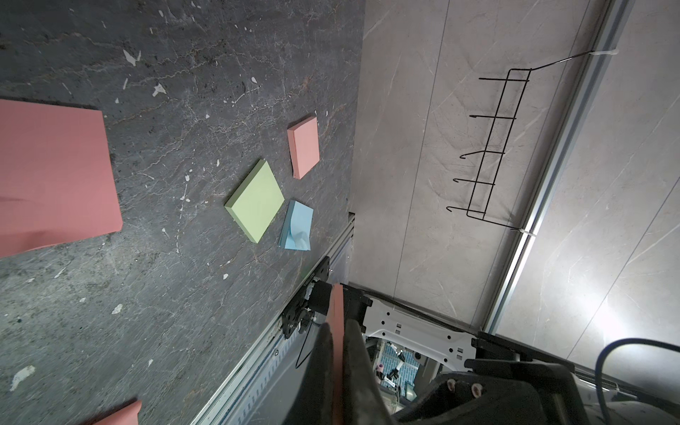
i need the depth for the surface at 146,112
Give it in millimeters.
182
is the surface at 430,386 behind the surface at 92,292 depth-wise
no
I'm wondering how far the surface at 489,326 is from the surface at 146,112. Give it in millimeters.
911
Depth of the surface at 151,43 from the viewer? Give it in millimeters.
176
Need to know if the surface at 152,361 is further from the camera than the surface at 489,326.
no
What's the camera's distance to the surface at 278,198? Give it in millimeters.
352
